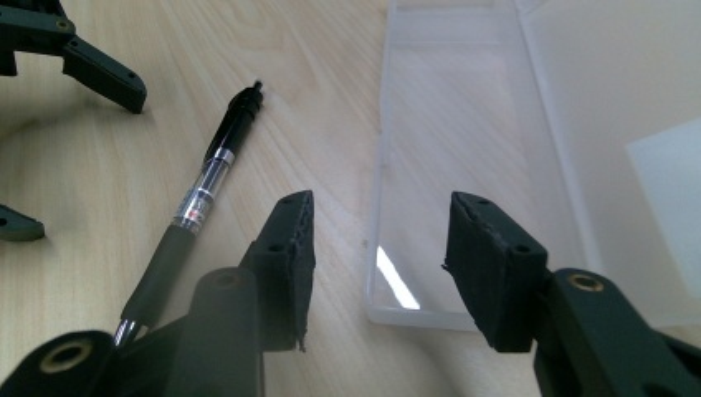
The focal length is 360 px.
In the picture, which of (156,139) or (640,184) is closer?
(640,184)

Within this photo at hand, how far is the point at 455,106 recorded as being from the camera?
189 millimetres

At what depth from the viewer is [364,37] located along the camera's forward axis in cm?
23.0

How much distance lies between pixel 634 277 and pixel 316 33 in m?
0.213

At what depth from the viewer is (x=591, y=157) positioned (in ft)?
0.542

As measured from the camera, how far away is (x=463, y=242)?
0.091 metres

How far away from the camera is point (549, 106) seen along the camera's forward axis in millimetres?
185

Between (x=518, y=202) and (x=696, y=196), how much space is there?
74 mm

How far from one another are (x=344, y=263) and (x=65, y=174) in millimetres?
153

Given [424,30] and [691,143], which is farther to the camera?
[424,30]

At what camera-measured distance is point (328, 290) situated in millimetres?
139

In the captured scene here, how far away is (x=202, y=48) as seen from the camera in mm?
235

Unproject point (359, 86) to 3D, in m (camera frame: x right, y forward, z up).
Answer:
(0.005, 0.203, 0.063)

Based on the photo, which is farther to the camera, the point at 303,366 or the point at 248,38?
the point at 248,38

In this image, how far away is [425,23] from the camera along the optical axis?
0.232 meters

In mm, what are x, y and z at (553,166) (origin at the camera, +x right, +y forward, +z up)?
(93, 164, 15)

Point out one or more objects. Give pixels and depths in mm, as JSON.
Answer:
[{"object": "white label", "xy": [667, 194], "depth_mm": 152}, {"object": "pen", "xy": [202, 194], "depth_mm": 157}]

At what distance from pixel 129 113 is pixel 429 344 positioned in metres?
0.199
